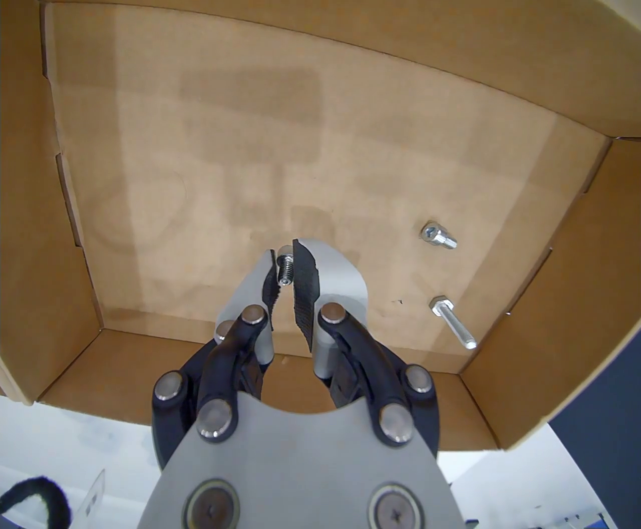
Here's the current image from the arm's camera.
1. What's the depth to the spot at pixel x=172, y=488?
Maybe 46 mm.
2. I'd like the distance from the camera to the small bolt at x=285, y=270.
125 mm from the camera.
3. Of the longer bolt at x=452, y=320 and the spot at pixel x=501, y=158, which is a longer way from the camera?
It's the longer bolt at x=452, y=320.
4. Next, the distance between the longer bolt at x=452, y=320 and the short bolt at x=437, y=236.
Just about 59 mm.
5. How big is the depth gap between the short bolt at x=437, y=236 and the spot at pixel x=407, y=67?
30 mm.
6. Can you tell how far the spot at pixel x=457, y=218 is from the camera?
Its depth is about 141 mm.
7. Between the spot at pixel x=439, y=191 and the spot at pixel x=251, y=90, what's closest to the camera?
The spot at pixel x=251, y=90, it seems.
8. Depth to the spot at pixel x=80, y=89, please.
Around 112 mm.
